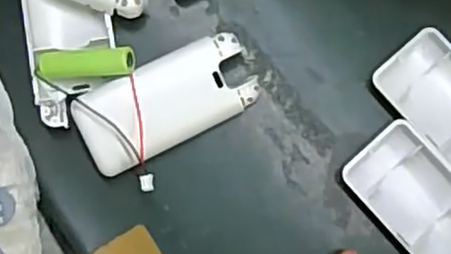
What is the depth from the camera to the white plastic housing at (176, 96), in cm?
35.2
